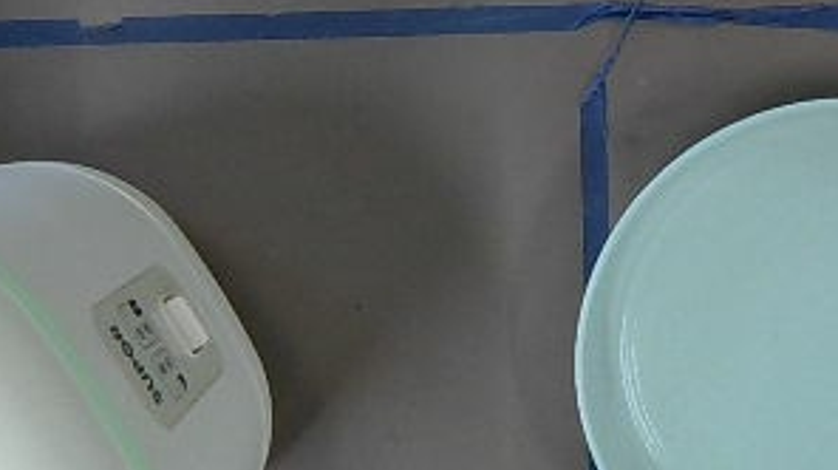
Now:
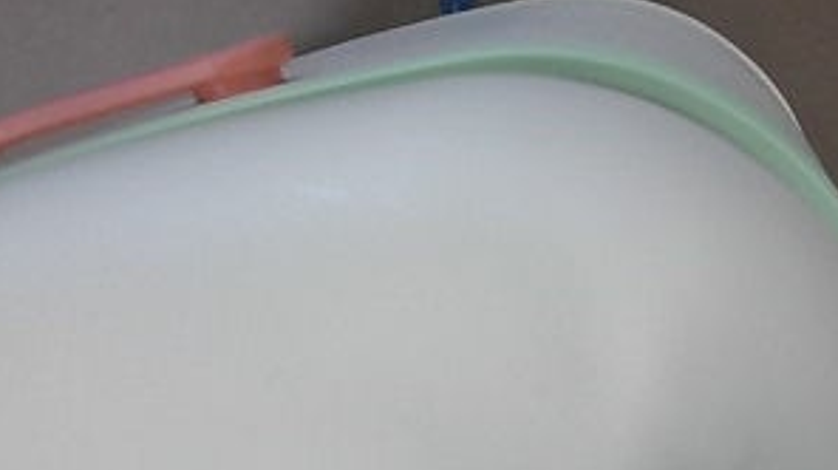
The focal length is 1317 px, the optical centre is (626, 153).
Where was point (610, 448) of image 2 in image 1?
out of view
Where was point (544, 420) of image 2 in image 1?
out of view
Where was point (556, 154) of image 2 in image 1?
out of view
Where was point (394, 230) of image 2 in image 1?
out of view
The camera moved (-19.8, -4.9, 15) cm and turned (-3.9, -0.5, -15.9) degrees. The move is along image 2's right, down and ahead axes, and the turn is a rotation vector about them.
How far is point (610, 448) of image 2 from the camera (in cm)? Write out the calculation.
In image 1: out of view, so can't triangulate
Depth by eye ≈ 17.7 cm
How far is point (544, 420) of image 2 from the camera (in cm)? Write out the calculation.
In image 1: out of view, so can't triangulate
Depth by eye ≈ 17.7 cm
